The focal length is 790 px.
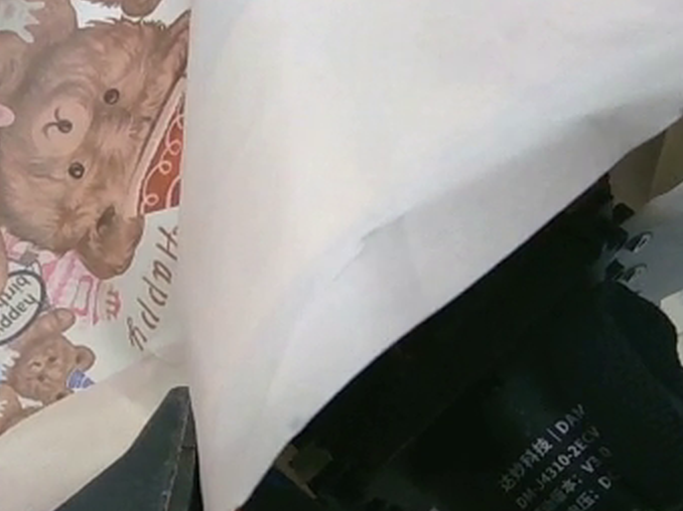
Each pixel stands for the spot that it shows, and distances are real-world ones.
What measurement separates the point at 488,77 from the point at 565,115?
1.0cm

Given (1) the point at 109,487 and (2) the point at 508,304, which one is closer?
(1) the point at 109,487

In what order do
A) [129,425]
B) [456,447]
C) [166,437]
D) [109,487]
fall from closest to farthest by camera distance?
[109,487], [166,437], [129,425], [456,447]

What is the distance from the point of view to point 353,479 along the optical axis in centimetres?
16.5

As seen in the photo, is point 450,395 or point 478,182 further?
point 450,395

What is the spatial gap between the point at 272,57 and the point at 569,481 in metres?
0.104

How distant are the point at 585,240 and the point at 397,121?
7.7 cm

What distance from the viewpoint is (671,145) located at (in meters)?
0.172

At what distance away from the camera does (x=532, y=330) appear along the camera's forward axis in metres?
0.168

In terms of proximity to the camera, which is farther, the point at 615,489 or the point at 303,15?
the point at 615,489

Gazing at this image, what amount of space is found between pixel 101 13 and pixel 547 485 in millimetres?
142

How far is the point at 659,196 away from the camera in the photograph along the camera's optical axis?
0.197 meters

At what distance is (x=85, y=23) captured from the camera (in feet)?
0.594

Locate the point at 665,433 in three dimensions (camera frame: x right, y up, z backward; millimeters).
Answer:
(62, -35, -162)

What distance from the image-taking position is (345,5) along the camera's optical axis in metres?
0.110

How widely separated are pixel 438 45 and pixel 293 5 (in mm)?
21

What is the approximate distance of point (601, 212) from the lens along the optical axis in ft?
0.547

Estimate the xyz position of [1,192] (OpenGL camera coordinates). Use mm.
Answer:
(-78, 15, -173)

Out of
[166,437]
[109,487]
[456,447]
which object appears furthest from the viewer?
[456,447]

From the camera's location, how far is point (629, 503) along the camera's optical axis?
6.28 inches

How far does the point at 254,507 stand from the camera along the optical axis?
8.6 cm

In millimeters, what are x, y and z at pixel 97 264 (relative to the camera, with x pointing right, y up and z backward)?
(-53, -2, -169)

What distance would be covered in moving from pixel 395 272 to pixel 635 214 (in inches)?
4.40
